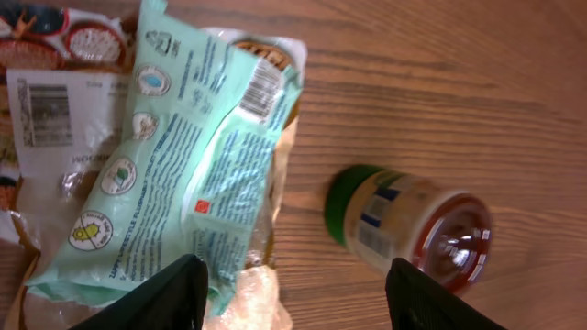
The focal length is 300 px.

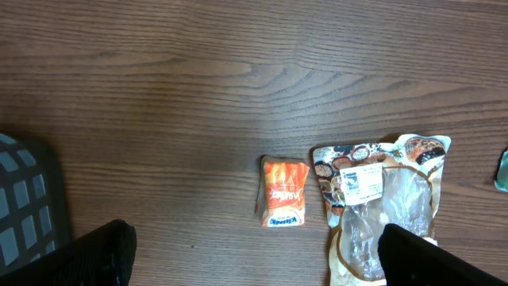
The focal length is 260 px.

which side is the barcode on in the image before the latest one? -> left
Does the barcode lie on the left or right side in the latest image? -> right
